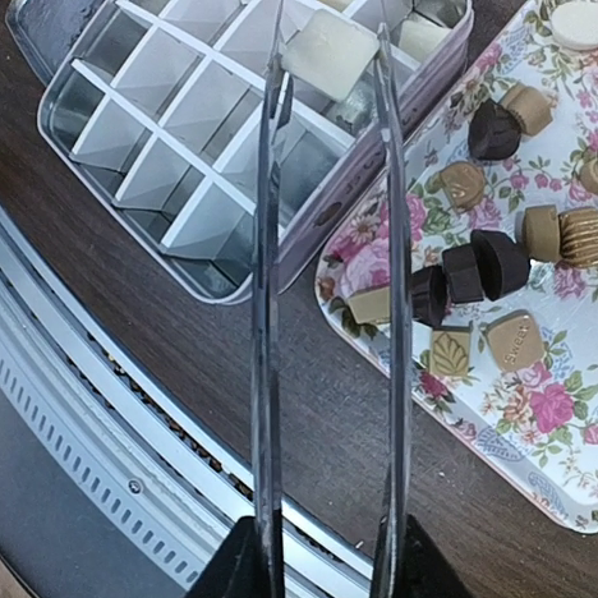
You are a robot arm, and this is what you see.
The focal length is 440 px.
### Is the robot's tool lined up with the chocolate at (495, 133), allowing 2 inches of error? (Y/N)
N

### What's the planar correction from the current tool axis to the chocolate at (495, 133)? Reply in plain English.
Move the gripper 2.9 inches right and 3.4 inches up.

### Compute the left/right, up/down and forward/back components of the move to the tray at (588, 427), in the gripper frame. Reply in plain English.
In the gripper's own frame, the offset from the fingertips to the tray at (588, 427) is 5.3 inches right, 1.9 inches down and 3.3 inches forward.

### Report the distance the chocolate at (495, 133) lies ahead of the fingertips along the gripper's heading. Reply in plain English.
Estimated 4.9 inches.

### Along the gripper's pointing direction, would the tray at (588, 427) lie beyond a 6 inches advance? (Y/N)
N

